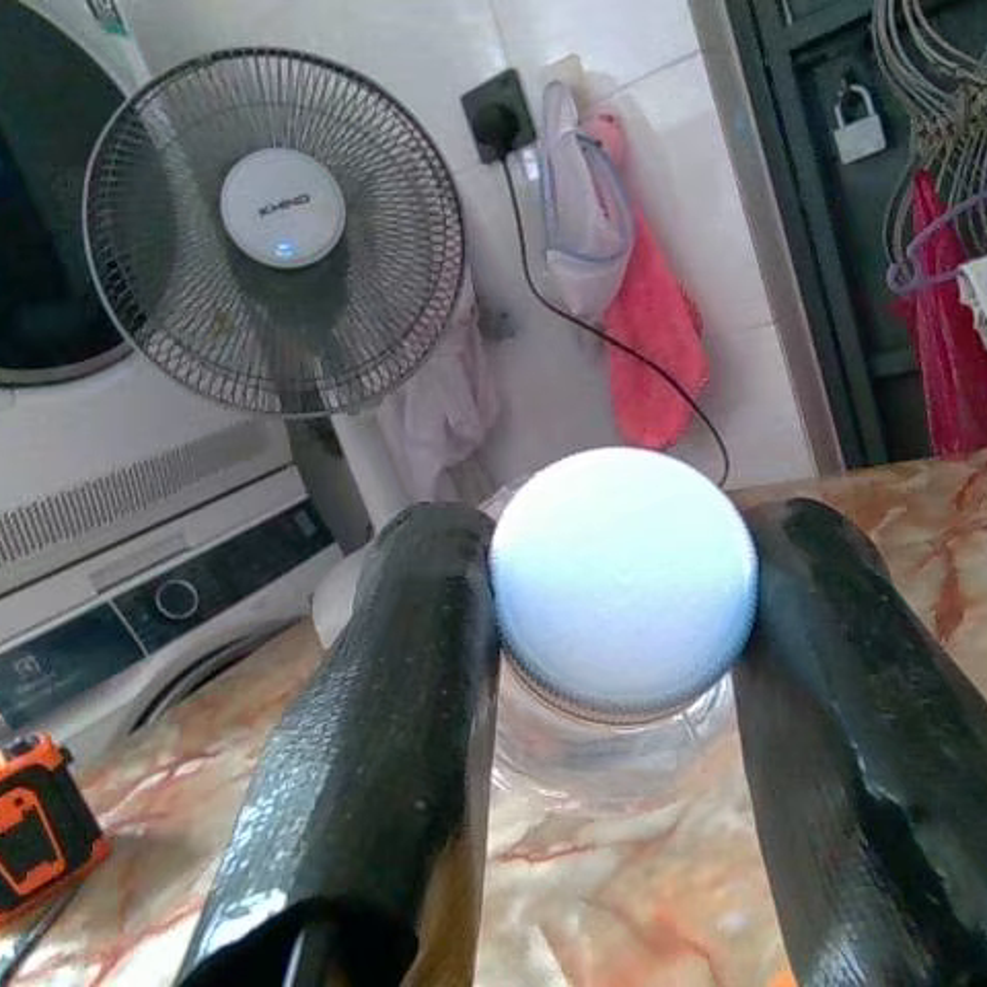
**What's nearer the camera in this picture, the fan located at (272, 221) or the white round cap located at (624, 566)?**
The white round cap.

